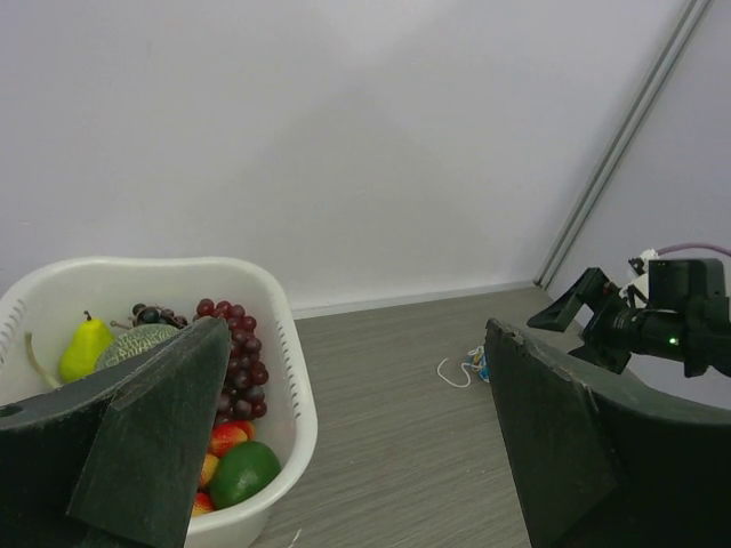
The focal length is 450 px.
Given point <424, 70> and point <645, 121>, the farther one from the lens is point <645, 121>.
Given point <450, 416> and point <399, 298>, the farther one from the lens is point <399, 298>.
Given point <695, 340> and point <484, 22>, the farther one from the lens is point <484, 22>.
